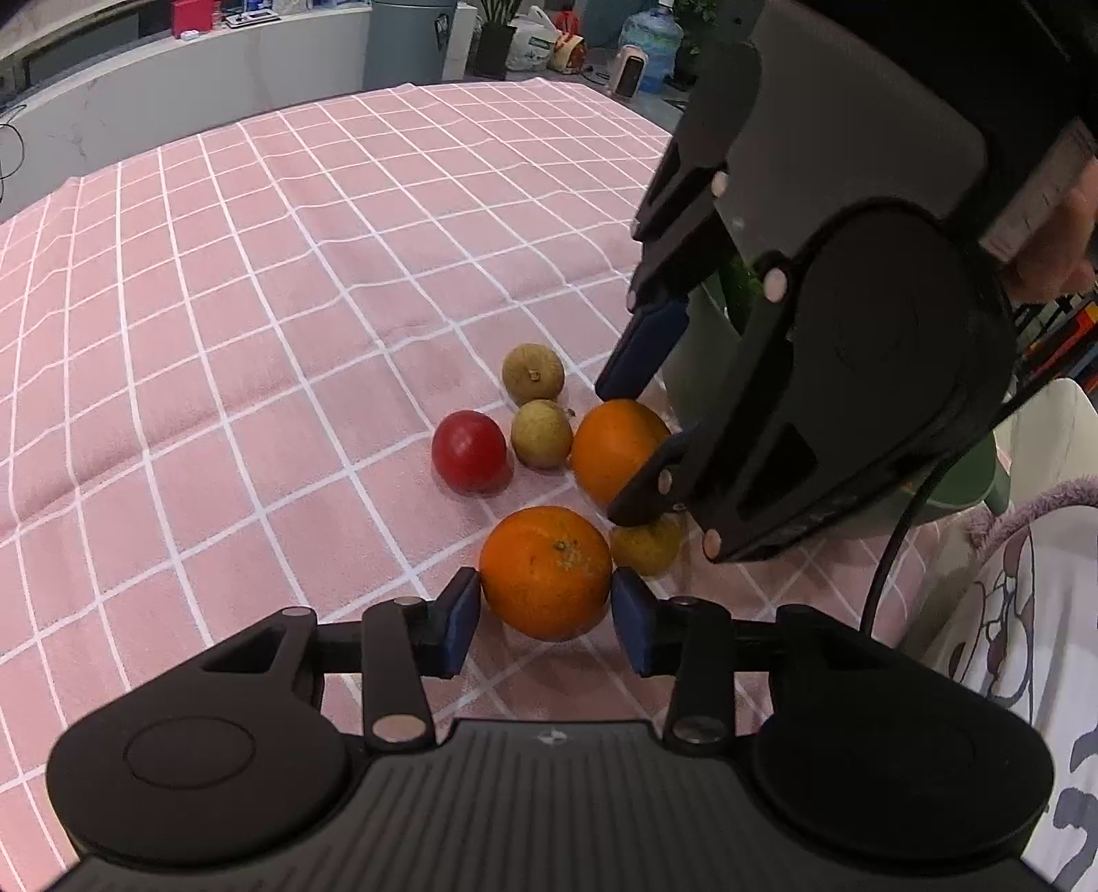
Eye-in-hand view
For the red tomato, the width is 0.028 m.
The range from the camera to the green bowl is 0.176 m.
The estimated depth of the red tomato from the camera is 0.179 m.
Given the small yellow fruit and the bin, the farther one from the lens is the bin.
